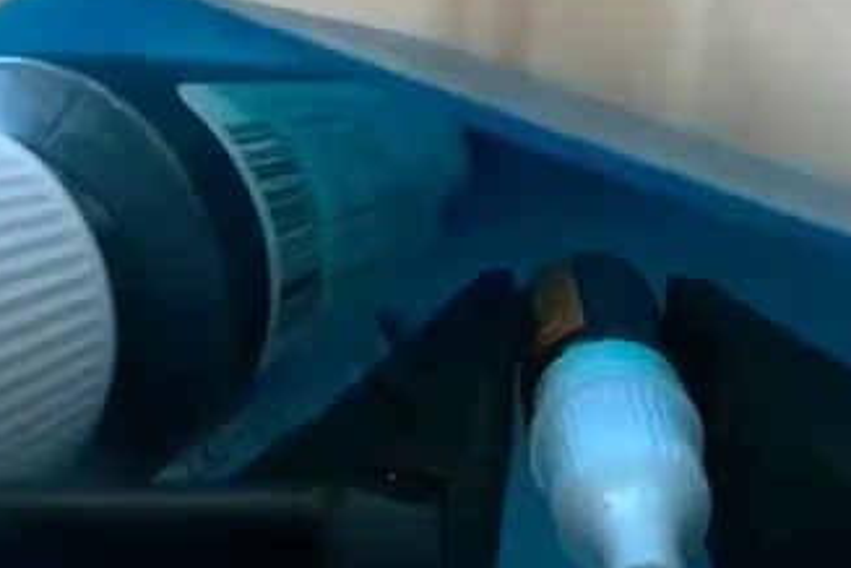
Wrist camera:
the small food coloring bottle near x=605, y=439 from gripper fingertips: 0.037 m
